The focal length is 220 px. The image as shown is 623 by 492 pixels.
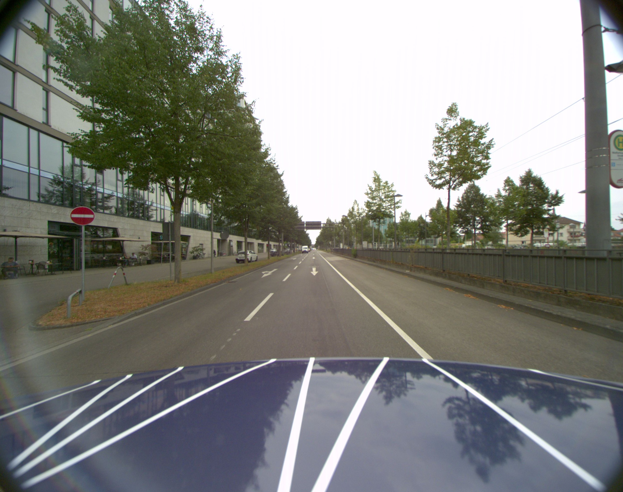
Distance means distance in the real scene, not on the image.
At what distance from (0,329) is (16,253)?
568 inches

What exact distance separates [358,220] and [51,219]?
29.3m

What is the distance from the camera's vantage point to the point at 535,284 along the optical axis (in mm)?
5211

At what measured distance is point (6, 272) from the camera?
12.3m

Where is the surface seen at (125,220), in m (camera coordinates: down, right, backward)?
(-2.80, -18.87, -22.02)

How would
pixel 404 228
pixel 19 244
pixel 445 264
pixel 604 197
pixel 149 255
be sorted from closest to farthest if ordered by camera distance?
pixel 604 197, pixel 445 264, pixel 19 244, pixel 149 255, pixel 404 228

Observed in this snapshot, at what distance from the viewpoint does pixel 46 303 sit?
8.01 meters

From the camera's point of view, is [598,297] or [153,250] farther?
[153,250]

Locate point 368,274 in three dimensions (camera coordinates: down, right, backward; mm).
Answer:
(1541, 3257, -12782)

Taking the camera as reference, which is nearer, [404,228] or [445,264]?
[445,264]

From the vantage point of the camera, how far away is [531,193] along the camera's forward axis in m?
28.5

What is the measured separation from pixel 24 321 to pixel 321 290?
8.59 metres

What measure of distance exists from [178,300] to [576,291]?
10.3m

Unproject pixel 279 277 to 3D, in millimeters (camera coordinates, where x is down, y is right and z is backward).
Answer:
(1743, -2045, -13367)

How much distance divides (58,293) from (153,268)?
11040mm

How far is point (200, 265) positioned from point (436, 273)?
23015 millimetres

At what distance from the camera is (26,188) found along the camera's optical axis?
49.6 feet

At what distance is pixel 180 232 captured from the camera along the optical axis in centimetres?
979

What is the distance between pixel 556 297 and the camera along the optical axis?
5051 mm

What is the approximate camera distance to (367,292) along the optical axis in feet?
26.4

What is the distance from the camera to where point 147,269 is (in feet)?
62.7

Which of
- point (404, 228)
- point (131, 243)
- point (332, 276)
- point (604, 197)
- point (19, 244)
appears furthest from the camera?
point (404, 228)

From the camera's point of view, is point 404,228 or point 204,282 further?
point 404,228
